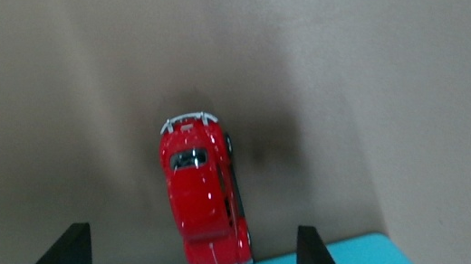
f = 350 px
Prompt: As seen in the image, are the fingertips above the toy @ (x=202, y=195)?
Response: no

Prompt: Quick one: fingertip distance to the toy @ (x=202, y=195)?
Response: 1.9 in

